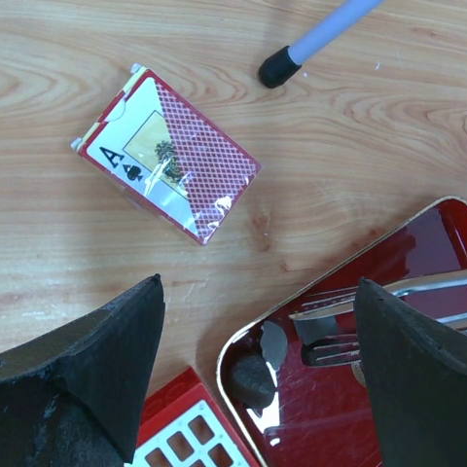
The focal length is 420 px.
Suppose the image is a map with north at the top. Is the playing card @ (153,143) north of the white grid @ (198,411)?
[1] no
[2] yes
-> [2] yes
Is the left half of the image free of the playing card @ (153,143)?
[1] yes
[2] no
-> [2] no
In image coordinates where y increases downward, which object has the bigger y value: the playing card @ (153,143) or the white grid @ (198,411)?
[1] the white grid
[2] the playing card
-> [1] the white grid
